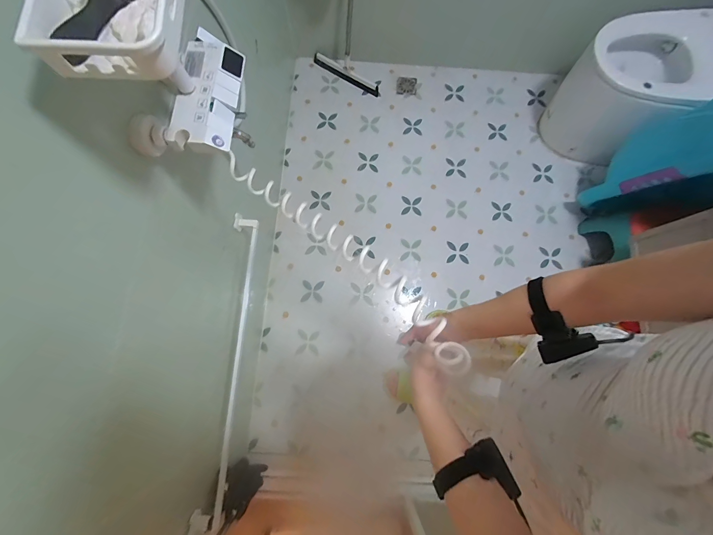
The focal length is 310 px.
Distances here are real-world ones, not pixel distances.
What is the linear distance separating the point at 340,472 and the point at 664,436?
44.78 inches

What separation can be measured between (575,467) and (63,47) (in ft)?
1.997

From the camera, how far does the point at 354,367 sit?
123.6 cm

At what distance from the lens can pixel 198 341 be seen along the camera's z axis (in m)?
0.763

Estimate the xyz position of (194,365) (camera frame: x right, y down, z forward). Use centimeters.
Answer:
(-38.3, 23.2, 73.6)

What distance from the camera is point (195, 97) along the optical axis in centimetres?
47.6

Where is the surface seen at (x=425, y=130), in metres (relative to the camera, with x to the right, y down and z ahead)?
(0.313, -0.625, 1.422)

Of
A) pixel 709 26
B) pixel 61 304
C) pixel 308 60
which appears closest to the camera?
pixel 61 304

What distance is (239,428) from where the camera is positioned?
3.666ft

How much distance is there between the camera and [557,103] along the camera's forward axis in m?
1.220

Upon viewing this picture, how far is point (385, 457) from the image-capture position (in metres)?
1.141

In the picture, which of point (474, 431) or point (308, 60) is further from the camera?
point (308, 60)

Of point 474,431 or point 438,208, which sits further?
point 438,208

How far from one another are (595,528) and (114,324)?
0.767 metres

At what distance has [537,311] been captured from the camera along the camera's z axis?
0.446 m

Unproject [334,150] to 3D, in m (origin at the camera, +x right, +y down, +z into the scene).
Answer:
(-0.099, -0.520, 1.384)

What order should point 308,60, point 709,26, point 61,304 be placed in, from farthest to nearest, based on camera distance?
point 308,60, point 709,26, point 61,304

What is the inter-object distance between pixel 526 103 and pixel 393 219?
829 mm

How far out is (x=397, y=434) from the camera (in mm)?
1167

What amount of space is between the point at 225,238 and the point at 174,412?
1.486 ft

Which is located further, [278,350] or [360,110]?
[360,110]

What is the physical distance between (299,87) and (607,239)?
1.474 metres

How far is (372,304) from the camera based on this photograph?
1.258 m
